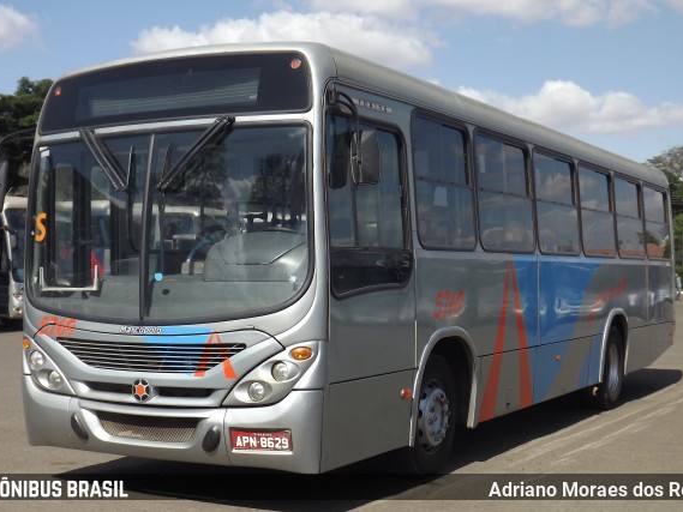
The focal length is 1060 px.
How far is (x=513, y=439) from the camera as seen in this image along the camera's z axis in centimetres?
1061

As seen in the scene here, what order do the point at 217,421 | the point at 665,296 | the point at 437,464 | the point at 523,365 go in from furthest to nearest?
the point at 665,296
the point at 523,365
the point at 437,464
the point at 217,421

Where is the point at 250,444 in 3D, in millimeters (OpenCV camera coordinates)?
(-570, 1177, 6615)

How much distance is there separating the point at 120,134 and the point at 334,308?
6.50 feet

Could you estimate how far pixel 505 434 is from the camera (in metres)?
10.9

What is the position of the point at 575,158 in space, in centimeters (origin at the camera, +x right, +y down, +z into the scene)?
(266, -110, 1207)

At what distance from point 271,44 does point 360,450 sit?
280 cm

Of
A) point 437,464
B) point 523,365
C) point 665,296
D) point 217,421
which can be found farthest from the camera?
point 665,296

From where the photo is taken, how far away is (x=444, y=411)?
8.41 metres

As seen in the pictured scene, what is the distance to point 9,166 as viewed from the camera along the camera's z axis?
26.9 ft

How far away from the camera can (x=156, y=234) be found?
703 cm

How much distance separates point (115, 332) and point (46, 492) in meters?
1.52

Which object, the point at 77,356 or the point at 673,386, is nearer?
the point at 77,356

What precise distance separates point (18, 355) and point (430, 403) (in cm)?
1362

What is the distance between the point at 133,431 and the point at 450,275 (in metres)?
2.91

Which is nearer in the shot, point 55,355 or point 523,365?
point 55,355

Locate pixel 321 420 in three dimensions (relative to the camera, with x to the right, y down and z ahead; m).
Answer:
(-0.13, 1.03, 6.63)

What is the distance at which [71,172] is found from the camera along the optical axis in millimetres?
7659

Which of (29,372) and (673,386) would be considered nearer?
(29,372)

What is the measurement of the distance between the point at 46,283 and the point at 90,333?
680mm

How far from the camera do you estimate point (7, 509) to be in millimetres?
7117

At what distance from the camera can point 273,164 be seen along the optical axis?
689 centimetres

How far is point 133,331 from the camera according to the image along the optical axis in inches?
273
